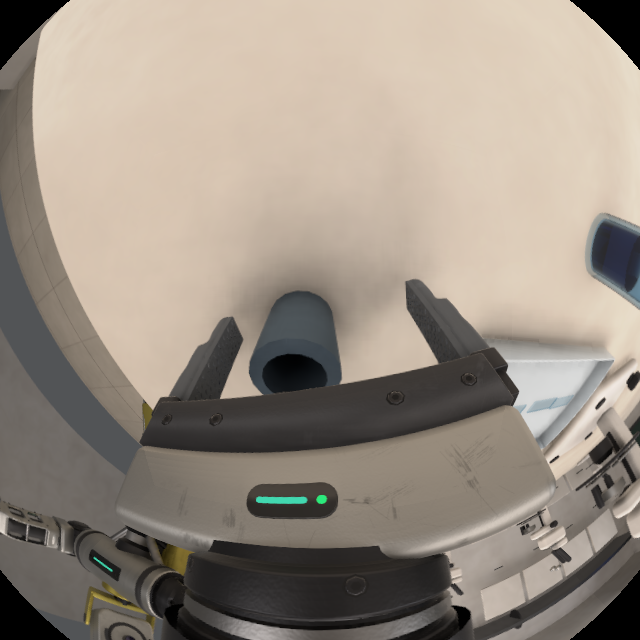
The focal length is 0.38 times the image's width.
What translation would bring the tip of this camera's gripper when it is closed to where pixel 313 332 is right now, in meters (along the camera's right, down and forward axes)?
(-0.003, 0.012, -0.026)

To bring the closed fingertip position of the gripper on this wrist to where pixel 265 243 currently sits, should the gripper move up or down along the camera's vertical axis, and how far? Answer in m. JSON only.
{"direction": "up", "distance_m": 0.045}

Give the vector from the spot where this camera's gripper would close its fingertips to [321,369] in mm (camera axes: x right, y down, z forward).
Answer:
(2, 36, -2)

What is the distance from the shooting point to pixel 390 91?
9.8 centimetres

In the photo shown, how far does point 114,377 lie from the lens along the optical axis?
1.353m

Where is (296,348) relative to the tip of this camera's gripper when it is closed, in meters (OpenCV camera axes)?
(-0.011, 0.019, -0.034)

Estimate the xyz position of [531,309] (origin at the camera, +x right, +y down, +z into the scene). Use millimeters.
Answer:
(207, -10, 177)

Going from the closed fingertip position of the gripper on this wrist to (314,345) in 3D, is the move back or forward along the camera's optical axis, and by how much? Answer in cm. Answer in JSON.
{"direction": "back", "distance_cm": 3.3}

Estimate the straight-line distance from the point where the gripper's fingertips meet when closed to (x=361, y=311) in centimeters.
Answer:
4.1

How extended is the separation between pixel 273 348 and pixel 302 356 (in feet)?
0.186

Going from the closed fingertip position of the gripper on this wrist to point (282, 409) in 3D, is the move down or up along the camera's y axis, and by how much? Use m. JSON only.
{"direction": "down", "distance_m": 0.029}

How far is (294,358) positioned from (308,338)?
0.055 meters

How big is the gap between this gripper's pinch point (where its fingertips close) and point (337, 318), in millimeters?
33

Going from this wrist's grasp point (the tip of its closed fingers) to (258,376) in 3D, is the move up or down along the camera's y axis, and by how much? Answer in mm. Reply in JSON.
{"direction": "down", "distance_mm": 36}

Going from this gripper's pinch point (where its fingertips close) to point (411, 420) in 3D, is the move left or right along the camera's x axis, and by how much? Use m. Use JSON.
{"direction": "right", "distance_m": 0.022}

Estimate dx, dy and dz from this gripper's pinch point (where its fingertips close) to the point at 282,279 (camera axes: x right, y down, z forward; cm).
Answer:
(-2.5, -2.3, 1.3)

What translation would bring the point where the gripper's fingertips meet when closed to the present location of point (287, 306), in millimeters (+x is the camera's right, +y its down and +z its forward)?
(-19, -3, -2)

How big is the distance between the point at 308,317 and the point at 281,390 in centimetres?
4.7

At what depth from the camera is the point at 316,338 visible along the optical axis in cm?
12.3

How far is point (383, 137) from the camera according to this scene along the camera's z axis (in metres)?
0.116
